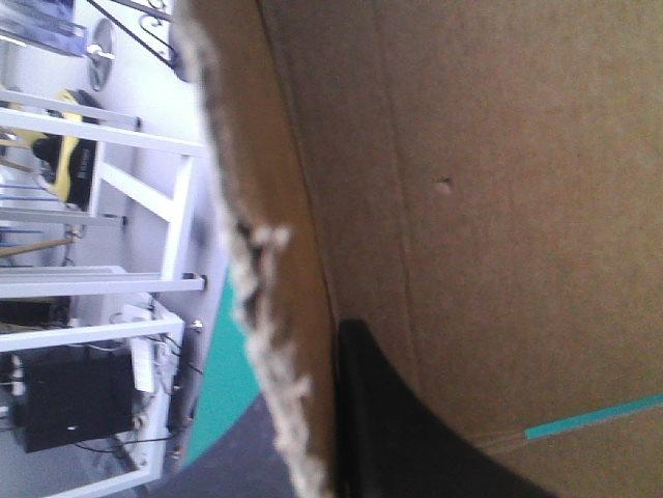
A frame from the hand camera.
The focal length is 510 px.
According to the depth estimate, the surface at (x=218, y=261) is 2.28 m from the camera.
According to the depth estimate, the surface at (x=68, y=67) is 3.68 m from the camera.
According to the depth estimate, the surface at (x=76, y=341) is 1.97 m from the camera.
